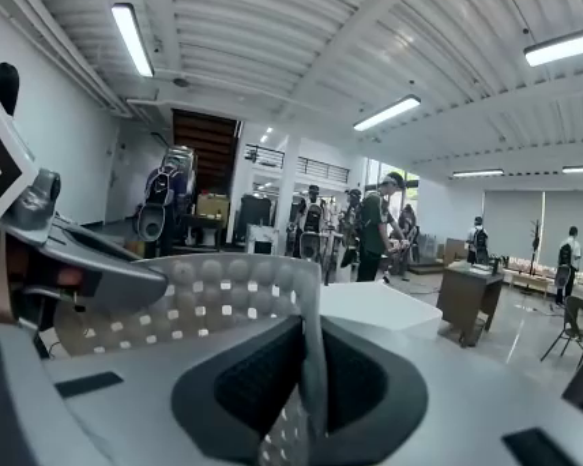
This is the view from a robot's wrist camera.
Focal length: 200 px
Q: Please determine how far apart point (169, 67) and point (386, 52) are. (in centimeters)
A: 256.3 cm
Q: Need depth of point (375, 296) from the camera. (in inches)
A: Maybe 58.8 in.
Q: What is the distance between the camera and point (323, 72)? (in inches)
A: Point (323, 72) sits about 75.5 in away.
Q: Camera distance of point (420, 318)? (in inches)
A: 44.0 in or so.
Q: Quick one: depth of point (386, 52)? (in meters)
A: It's roughly 1.520 m from the lens.
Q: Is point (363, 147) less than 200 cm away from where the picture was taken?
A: No.
